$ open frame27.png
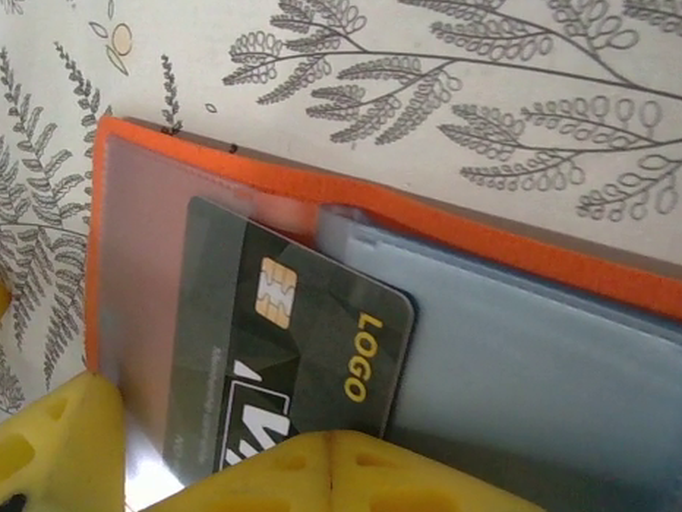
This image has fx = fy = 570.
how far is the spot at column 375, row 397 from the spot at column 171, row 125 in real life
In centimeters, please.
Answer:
7.5
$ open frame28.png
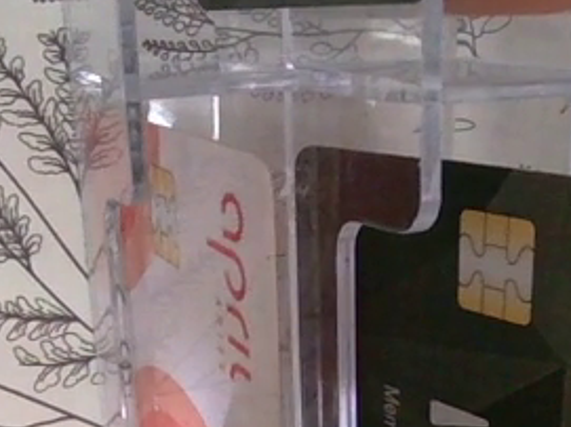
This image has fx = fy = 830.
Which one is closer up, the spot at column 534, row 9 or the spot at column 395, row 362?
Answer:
spot at column 534, row 9
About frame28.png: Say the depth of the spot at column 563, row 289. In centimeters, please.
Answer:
8.0
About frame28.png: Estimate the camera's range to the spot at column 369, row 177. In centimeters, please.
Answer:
9.5
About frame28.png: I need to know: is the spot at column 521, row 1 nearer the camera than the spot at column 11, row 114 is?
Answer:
Yes
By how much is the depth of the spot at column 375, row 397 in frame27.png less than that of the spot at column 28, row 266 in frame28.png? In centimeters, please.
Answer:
2.6
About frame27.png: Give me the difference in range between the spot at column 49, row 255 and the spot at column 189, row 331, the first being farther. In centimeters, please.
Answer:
4.3
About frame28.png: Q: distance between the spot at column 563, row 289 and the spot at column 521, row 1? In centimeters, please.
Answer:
2.7
